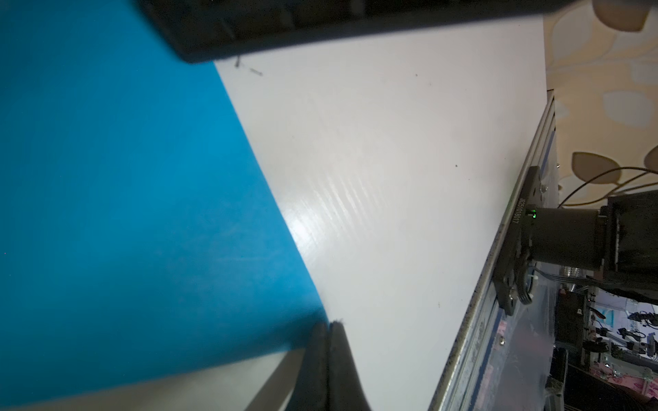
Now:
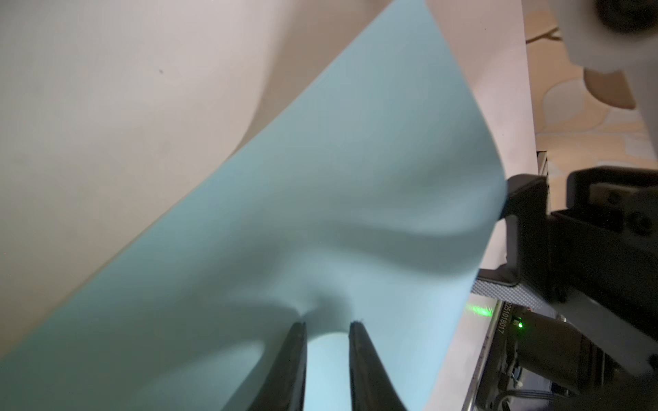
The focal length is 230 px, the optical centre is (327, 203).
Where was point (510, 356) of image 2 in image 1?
[524, 245]
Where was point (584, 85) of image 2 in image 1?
[592, 9]
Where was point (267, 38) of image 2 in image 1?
out of view
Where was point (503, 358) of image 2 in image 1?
[518, 245]
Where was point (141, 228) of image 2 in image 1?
out of view
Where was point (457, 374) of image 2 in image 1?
[476, 231]
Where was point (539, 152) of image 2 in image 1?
[548, 91]
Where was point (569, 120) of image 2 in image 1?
[577, 51]
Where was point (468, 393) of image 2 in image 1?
[485, 262]
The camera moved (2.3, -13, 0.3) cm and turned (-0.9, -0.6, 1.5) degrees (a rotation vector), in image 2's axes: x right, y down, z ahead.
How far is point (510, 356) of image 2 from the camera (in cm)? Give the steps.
Match in image 1: (524, 245)
Lens distortion: small, but non-square pixels can throw off triangulation
Depth ≈ 26.8 cm
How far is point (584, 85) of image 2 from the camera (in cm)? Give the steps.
Match in image 1: (592, 9)
Lens distortion: small, but non-square pixels can throw off triangulation
Depth ≈ 34.2 cm
